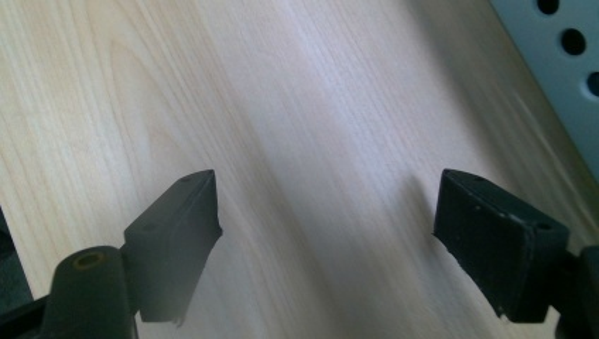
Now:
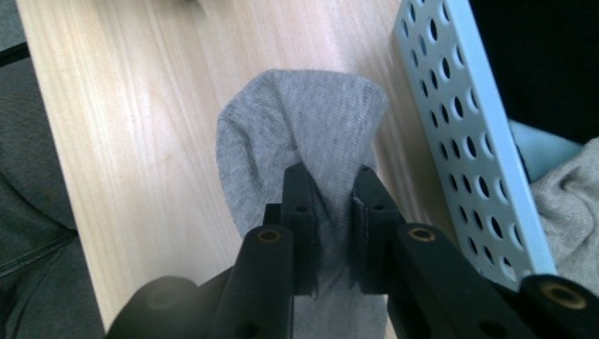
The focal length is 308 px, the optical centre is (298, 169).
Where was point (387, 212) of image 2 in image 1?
on the gripper
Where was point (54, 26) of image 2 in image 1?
out of view
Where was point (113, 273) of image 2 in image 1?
[46, 224]
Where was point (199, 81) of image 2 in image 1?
out of view
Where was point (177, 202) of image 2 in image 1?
[133, 106]
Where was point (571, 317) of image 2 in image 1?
on the gripper
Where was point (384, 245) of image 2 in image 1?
on the gripper
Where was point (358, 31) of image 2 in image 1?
out of view
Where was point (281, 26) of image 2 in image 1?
out of view
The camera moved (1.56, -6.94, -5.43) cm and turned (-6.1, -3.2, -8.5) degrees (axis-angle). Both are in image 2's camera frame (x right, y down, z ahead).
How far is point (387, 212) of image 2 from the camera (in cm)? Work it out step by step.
Match in image 1: it moves with the camera, so can't triangulate
Depth by eye ≈ 7.8 cm
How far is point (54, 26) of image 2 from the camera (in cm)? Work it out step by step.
Match in image 1: out of view, so can't triangulate
Depth by eye ≈ 19.1 cm
